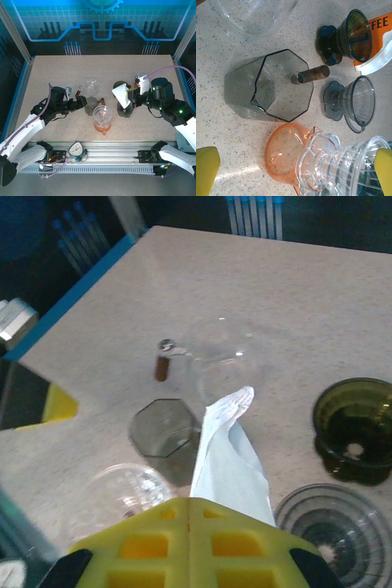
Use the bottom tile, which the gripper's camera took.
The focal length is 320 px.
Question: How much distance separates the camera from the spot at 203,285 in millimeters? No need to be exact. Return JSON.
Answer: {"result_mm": 666}

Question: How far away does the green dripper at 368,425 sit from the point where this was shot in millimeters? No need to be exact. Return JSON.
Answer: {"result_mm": 386}

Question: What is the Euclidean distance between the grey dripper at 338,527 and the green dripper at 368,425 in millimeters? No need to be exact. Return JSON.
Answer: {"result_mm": 129}

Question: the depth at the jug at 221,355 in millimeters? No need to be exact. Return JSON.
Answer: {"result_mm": 549}

